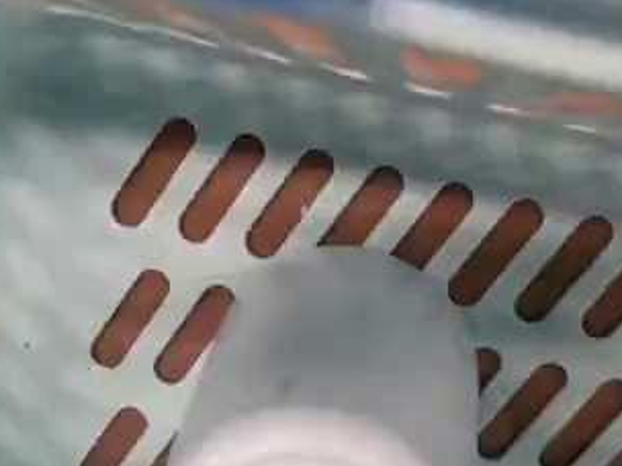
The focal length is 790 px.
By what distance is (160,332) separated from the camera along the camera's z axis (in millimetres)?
220

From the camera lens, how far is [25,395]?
0.752 ft

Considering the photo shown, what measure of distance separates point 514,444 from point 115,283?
0.118 m

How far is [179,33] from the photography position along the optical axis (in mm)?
199

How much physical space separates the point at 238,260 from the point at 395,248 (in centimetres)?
4.2

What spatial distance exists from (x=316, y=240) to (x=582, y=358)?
77mm

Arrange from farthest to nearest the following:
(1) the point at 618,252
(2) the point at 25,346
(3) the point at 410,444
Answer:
(2) the point at 25,346 > (1) the point at 618,252 > (3) the point at 410,444

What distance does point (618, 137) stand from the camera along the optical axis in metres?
0.188

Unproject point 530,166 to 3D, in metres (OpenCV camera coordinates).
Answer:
(0.055, -0.017, 0.196)

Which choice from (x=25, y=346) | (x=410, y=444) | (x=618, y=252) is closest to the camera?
(x=410, y=444)

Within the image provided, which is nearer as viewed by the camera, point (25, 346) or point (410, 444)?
point (410, 444)

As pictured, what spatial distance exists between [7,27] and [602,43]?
17.2 cm

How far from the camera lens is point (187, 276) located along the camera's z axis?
0.706 ft

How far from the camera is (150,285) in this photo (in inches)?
8.54

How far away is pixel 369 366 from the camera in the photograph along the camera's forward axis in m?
0.132

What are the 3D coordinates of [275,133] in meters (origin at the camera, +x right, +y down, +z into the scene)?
(-0.009, -0.025, 0.203)

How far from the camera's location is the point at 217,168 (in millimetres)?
208

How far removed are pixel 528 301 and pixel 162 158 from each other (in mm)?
102

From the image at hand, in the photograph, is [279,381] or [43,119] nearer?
[279,381]

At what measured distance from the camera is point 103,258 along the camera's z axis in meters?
0.217

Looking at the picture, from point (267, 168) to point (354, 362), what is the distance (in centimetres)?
8.5

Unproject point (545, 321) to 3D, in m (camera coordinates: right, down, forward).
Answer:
(0.062, 0.024, 0.204)

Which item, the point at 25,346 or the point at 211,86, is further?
the point at 25,346
